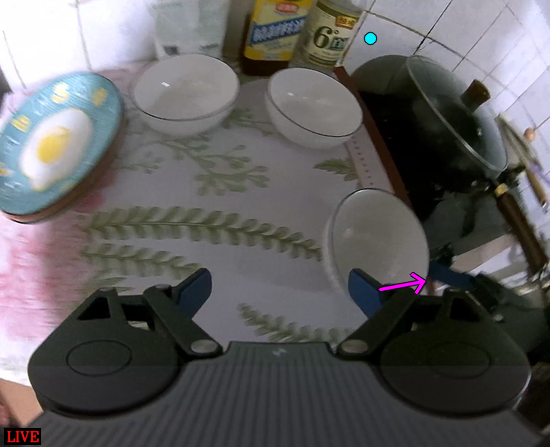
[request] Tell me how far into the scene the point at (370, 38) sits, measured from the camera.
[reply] Somewhere near 36.1 cm.
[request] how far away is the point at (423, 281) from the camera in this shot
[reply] Close to 21.5 cm.
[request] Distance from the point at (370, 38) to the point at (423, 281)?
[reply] Straight line: 40.7 cm.
